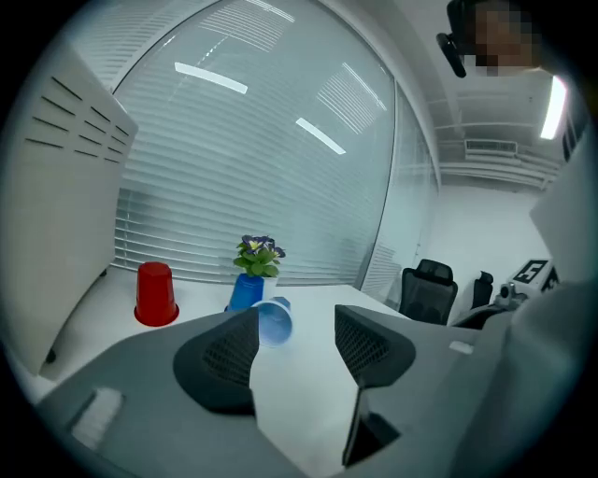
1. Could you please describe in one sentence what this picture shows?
A fisheye view from a gripper shows a white table with a red cup, a small flowering plant in a blue container and a light blue cup, with glass partitions, blinds and office chairs in the background.
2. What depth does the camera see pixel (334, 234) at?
Estimated at 52.9 cm.
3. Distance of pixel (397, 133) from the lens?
It's 64.7 cm away.
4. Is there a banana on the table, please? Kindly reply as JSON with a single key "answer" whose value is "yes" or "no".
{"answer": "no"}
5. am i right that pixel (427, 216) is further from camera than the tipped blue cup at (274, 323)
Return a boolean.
True
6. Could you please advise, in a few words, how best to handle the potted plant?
Grip the container, not the flowers.
